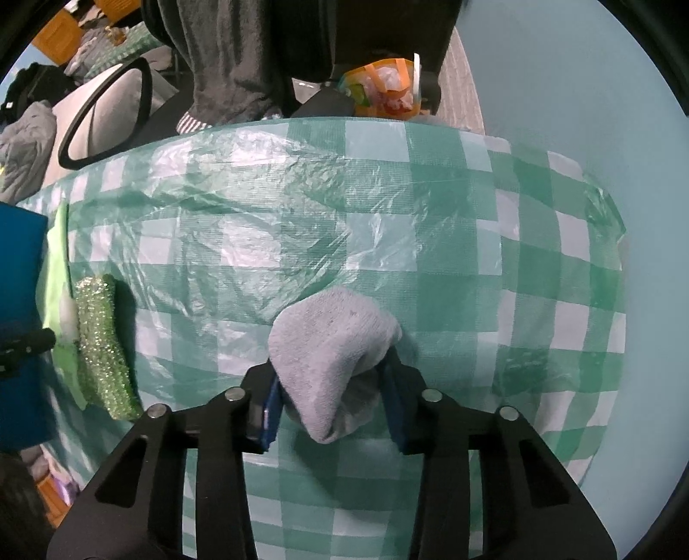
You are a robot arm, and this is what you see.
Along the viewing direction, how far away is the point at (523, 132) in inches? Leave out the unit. 11.0
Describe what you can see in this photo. A black two-fingered gripper is holding a crumpled light grey cloth over a table with a shiny green and white cover. On the left are a sparkly green sponge-like item, something bright green and a blue object. Behind the table are dark and grey fabrics, an orange bag and other clutter, with a pale blue wall on the right.
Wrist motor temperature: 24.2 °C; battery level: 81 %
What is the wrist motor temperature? The wrist motor temperature is 24.2 °C.
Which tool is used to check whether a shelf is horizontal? A spirit level
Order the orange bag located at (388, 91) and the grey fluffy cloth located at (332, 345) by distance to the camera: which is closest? grey fluffy cloth
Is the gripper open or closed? It is closed on the soft item between its fingers, though the fingertips are still apart.
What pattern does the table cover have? It has a green and white checked pattern.
